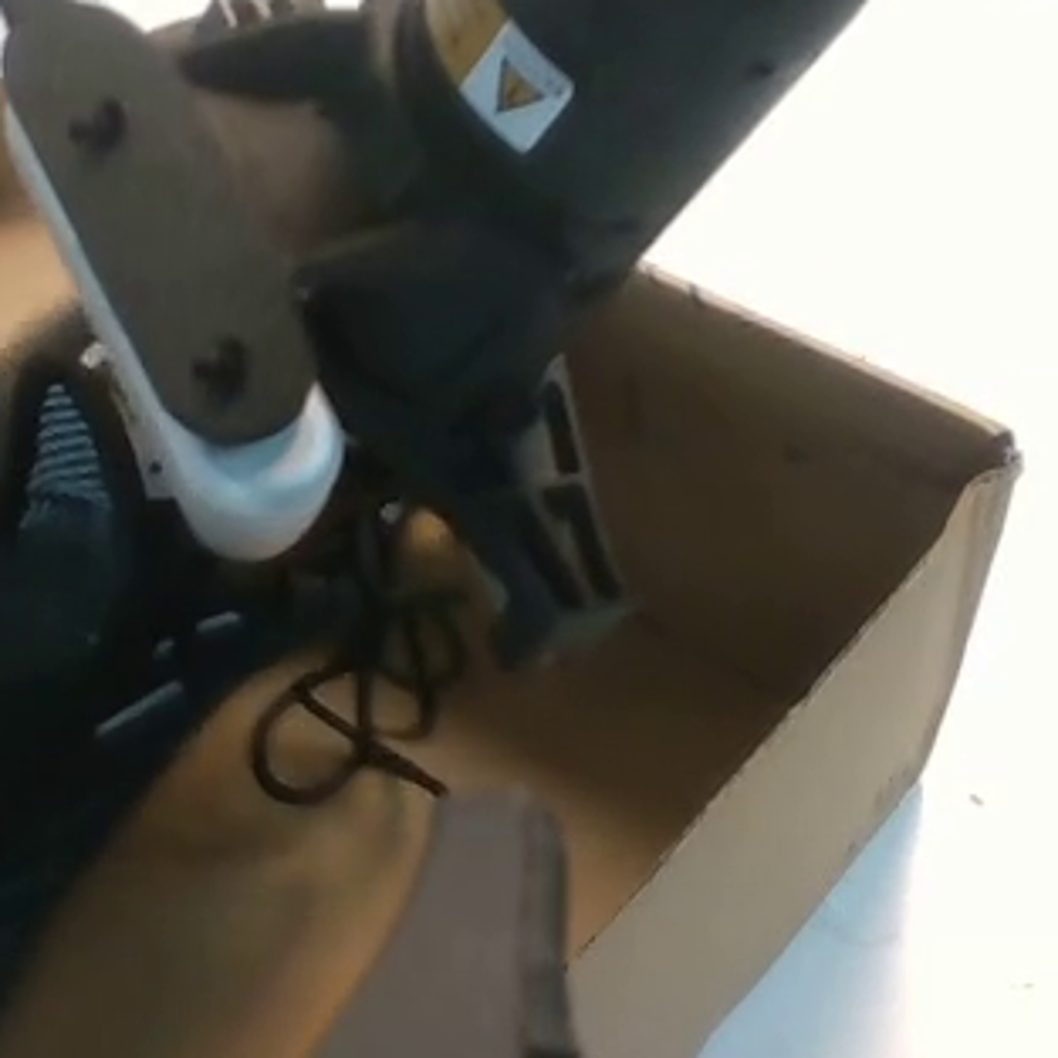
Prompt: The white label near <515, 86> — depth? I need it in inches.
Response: It's 13 in away.

